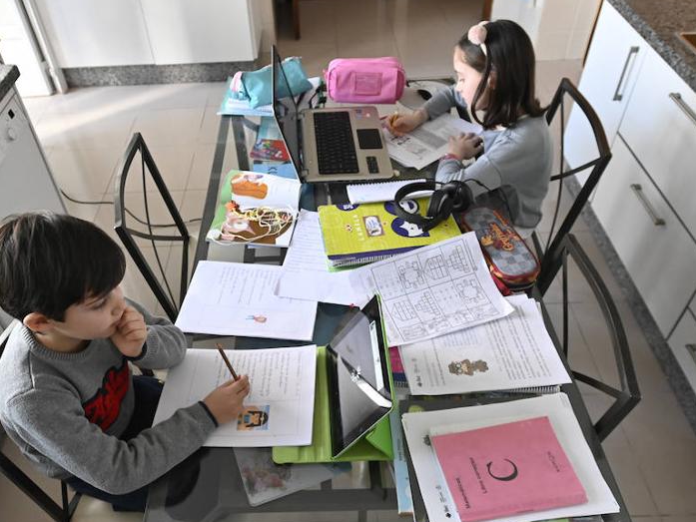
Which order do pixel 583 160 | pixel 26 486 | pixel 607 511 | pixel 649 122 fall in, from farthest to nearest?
pixel 583 160
pixel 649 122
pixel 26 486
pixel 607 511

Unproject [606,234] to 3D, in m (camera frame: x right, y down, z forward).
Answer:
(0.98, -0.11, 2.32)

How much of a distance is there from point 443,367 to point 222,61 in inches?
110

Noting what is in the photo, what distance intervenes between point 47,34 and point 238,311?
2841 mm

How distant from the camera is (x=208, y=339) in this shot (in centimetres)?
113

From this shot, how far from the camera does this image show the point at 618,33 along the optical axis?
82.9 inches

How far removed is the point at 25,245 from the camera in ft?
2.62

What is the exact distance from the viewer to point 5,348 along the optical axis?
98 centimetres

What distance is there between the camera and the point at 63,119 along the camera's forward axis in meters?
3.11

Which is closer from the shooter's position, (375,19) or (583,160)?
(583,160)

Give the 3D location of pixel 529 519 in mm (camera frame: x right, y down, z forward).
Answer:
(252, 361, 875)

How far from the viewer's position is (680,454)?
1.82 meters

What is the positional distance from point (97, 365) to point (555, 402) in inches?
31.4

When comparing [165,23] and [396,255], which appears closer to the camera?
[396,255]

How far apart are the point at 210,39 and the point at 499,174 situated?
2321mm

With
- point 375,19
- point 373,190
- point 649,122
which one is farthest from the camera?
point 375,19

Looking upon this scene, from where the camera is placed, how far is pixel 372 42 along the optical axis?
12.3ft

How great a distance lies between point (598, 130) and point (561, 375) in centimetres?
73

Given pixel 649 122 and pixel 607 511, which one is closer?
pixel 607 511

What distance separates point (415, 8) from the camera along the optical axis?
4118 millimetres

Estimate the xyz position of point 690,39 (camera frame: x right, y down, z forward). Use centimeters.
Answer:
(106, -70, 186)

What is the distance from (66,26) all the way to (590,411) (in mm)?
3178

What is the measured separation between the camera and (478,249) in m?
1.25
